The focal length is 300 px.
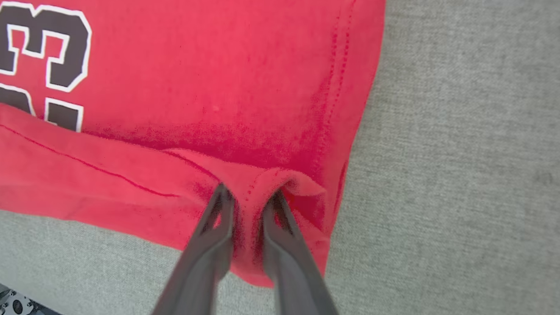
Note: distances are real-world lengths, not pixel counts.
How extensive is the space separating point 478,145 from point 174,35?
0.447 ft

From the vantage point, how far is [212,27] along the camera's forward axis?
0.432ft

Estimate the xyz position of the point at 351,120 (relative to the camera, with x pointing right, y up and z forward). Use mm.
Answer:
(29, 15, 124)

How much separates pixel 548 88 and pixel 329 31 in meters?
0.08

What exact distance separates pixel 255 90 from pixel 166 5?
0.06 m

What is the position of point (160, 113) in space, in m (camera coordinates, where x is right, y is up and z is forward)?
(-0.058, 0.021, 0.140)

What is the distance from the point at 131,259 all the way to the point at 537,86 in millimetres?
198

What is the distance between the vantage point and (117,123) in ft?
0.47

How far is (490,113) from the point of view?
11.8 centimetres

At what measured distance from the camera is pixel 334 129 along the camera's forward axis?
4.91 inches

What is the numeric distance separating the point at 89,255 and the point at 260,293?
0.334ft

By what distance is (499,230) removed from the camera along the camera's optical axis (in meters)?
0.12

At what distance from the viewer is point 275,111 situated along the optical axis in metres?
0.13

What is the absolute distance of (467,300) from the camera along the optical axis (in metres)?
0.13

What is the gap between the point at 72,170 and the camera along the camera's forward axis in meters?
0.14

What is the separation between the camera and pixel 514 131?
118mm

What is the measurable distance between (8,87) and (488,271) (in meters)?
0.26

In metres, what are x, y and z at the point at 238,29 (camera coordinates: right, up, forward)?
(-0.018, 0.057, 0.130)
